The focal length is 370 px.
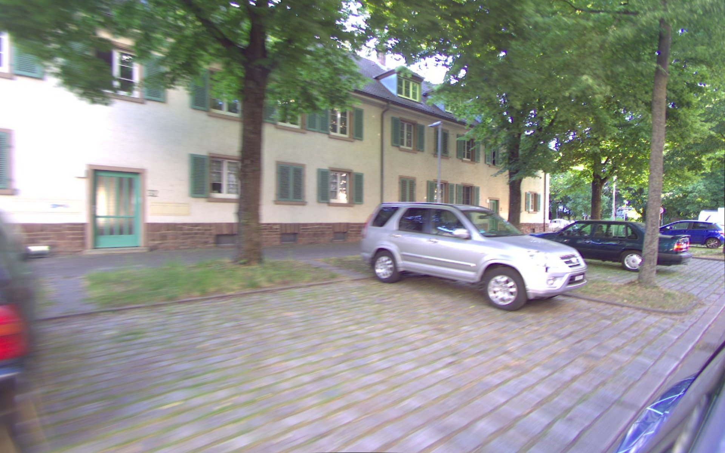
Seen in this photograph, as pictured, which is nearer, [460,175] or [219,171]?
[219,171]

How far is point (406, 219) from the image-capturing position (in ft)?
25.0

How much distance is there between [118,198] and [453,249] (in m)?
9.87

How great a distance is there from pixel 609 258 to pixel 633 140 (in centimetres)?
1229

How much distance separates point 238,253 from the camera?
8.36 metres

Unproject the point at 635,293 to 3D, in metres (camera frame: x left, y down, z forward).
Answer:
(-5.11, 1.26, 6.90)

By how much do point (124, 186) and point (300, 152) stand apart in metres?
6.19

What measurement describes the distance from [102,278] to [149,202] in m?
5.43

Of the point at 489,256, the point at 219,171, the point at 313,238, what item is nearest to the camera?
the point at 489,256

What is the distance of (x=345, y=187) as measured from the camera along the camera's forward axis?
16656 mm

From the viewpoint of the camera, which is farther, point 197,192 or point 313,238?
point 313,238

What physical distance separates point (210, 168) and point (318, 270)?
21.4 feet

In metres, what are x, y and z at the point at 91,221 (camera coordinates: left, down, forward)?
(7.46, -0.03, 10.51)

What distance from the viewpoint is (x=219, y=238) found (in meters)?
13.0

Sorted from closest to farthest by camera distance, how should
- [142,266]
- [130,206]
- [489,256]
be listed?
[489,256]
[142,266]
[130,206]

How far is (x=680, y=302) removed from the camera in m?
6.48

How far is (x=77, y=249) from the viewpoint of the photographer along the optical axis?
10266 millimetres

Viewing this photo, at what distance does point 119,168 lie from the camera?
35.8 feet

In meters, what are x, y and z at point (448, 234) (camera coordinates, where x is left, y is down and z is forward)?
(-1.64, 0.21, 6.80)

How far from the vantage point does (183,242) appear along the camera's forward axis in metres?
12.1

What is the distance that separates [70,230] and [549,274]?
11623 millimetres

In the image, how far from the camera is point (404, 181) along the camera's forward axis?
738 inches

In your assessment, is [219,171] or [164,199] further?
[219,171]
